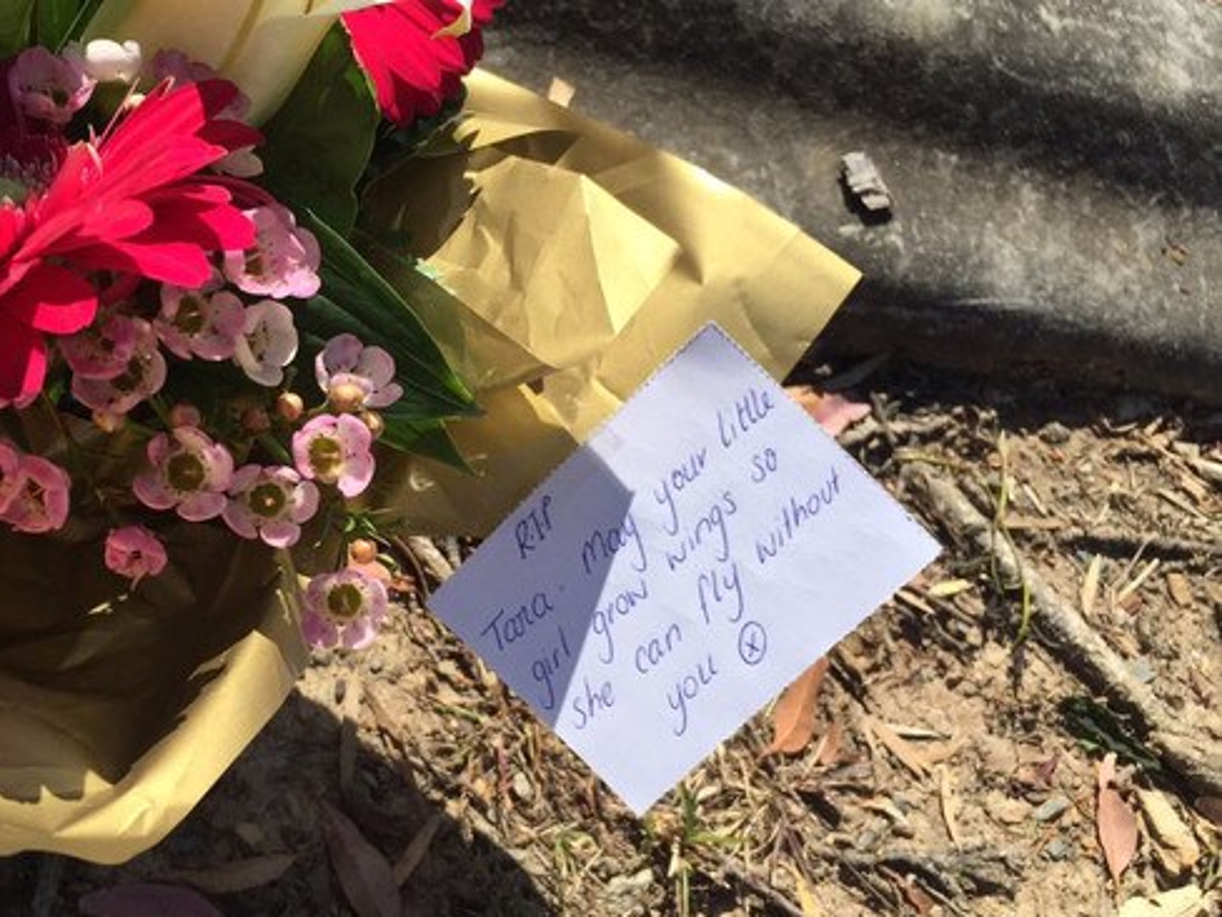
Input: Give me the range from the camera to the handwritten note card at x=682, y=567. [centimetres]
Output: 55.6 cm
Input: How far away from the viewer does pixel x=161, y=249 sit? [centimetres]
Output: 44.1 cm
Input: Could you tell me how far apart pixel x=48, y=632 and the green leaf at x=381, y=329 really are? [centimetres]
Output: 8.7 cm
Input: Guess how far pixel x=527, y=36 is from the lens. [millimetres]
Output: 819 mm
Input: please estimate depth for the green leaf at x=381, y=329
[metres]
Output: 0.506 m
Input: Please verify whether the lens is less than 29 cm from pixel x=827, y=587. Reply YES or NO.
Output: NO
